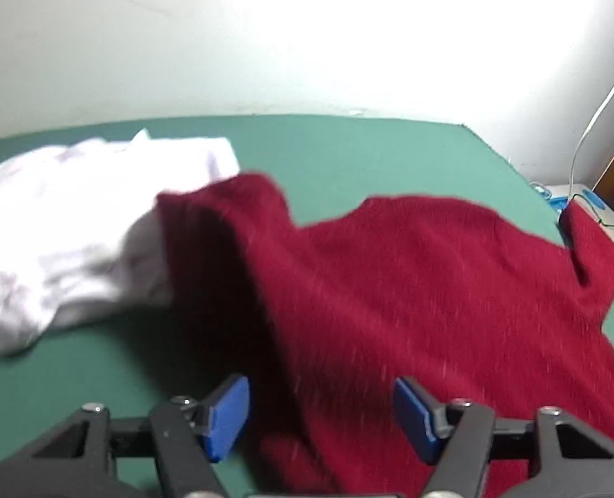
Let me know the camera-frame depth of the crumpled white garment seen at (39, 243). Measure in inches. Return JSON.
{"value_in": 7.8}
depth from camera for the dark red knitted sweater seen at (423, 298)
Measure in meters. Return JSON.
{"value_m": 0.296}
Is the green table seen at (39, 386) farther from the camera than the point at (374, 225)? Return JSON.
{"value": false}
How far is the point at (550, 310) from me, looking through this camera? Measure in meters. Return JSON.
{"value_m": 0.325}
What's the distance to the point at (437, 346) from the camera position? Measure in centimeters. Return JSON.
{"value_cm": 26.2}
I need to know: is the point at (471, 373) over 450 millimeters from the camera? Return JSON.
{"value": false}
